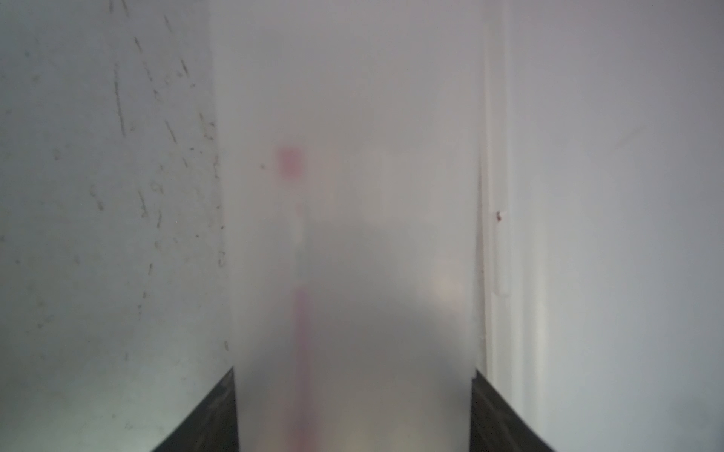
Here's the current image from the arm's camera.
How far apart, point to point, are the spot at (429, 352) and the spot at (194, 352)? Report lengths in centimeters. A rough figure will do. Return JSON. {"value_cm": 9}
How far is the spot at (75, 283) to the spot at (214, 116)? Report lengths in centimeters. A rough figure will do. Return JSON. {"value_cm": 8}
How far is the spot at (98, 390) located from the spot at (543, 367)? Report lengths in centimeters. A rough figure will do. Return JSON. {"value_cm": 17}
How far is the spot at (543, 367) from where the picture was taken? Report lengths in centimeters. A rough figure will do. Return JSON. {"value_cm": 10}
